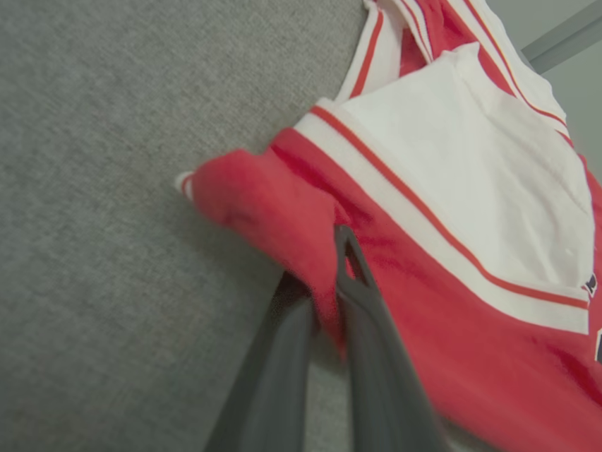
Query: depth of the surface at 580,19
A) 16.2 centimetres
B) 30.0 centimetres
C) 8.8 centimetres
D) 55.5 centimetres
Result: D)
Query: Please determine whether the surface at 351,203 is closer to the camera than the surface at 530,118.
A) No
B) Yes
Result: B)
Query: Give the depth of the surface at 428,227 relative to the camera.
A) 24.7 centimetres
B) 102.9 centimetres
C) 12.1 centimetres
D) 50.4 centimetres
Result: C)
